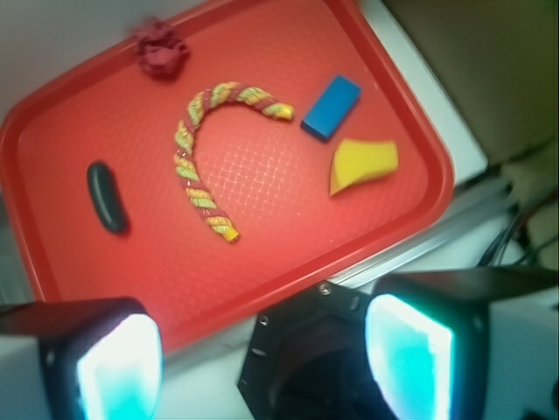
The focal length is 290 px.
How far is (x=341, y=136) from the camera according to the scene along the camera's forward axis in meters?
0.28

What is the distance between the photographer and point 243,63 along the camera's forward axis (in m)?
0.29

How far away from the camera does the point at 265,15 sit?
29.8 cm

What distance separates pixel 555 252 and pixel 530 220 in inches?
1.68

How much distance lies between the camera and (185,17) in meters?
0.29

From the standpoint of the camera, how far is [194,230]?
0.904ft

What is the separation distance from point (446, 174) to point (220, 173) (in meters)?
0.21

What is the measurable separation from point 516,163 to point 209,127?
301mm

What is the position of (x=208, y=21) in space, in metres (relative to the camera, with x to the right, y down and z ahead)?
(-0.061, -0.205, 0.296)

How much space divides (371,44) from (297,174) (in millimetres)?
150

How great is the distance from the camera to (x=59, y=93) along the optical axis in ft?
0.97

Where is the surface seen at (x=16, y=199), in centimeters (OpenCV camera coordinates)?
(-26.3, -1.6, 28.3)

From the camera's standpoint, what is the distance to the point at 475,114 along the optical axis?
268mm

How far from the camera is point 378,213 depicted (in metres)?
0.27

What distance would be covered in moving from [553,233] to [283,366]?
0.931 ft

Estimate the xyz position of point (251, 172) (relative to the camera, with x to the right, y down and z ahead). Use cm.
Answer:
(-1.4, -4.0, 27.9)

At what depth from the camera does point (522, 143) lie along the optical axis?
0.24 m

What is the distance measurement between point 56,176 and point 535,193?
1.573ft
